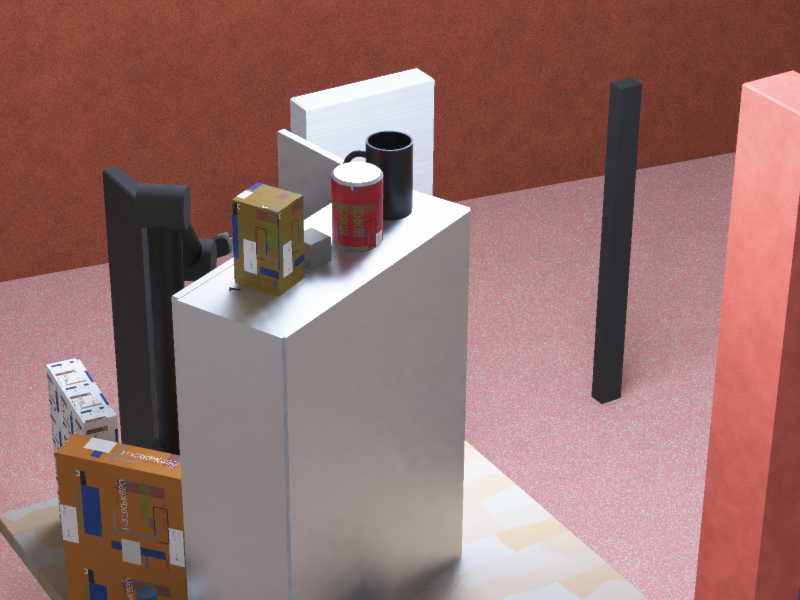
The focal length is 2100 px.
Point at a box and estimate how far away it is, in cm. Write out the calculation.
Pixel: (268, 239)
Edge pixels: (267, 185), (269, 293)
Size in pixels = √((269 − 267)² + (293 − 185)²) = 108 px
Real size ≈ 14.8 cm
Distance from the camera = focal length × real size / size in pixels = 2100 × 14.8 / 108 = 287.8 cm
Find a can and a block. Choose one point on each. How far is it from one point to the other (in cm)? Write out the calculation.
Can: pixel (357, 206), depth ≈ 295.5 cm
Block: pixel (316, 248), depth ≈ 293.7 cm
Gap in the image plane ≈ 8.3 cm
Depth gap = 295.5 − 293.7 = 1.8 cm
Distance = √(gap in the image plane² + depth gap²) = √(8.3² + 1.8²) = 8.5 cm
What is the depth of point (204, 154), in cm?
606.5
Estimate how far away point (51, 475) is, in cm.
515.7
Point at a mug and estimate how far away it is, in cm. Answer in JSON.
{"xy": [393, 168], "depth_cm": 304.0}
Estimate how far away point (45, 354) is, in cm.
566.0
